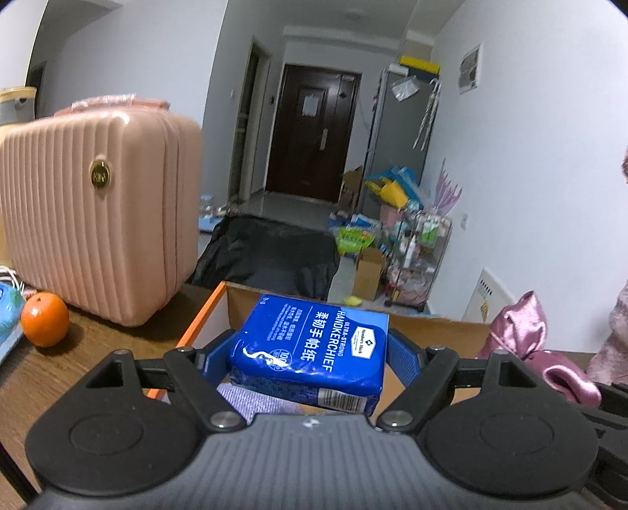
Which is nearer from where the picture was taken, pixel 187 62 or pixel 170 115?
pixel 170 115

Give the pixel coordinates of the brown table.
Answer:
(59, 372)

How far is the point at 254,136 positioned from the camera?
3617 mm

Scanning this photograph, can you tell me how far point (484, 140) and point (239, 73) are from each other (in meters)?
2.493

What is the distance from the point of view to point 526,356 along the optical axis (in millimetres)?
152

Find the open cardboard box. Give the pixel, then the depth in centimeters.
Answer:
[431, 327], 30.1 centimeters

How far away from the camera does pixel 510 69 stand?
99.0 centimetres

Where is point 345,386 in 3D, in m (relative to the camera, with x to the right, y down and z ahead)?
(0.013, 0.051, 0.113)

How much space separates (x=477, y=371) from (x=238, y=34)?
319.6 cm

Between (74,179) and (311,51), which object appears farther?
(311,51)

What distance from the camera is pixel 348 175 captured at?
4167mm

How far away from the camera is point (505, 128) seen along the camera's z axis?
1.111 metres

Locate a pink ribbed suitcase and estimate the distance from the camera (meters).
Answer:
(98, 215), 0.221 meters

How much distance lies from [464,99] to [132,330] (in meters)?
2.238

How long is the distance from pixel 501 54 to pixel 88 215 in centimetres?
187.9

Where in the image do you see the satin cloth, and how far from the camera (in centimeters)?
(522, 329), 16.3 centimeters

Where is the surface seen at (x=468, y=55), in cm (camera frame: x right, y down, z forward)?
(110.9, -146.9, 147.6)

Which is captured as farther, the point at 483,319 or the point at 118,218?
the point at 483,319

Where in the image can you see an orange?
(44, 319)

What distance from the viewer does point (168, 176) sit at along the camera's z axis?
10.10 inches

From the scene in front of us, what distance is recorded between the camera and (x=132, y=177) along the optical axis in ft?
0.697

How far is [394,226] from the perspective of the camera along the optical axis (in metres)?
2.258
